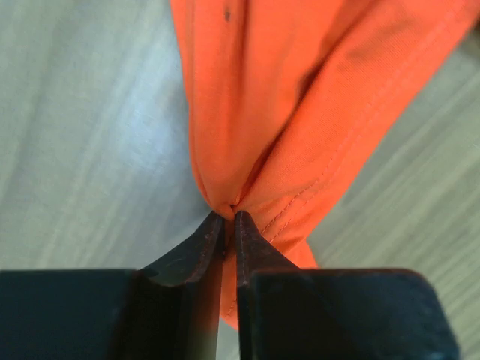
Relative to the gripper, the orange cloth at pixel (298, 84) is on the right.
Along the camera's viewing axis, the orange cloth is 125 millimeters out.
